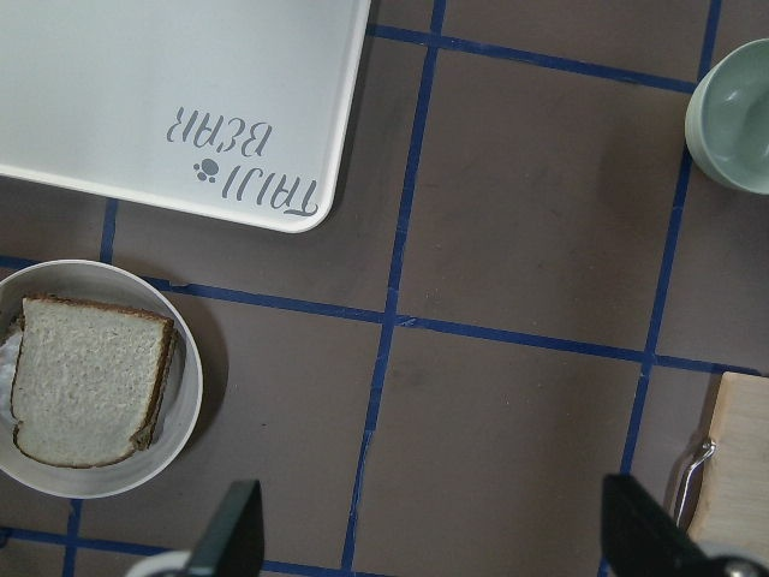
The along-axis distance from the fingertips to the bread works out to 284 mm.
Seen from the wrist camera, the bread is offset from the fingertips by 249 mm left.
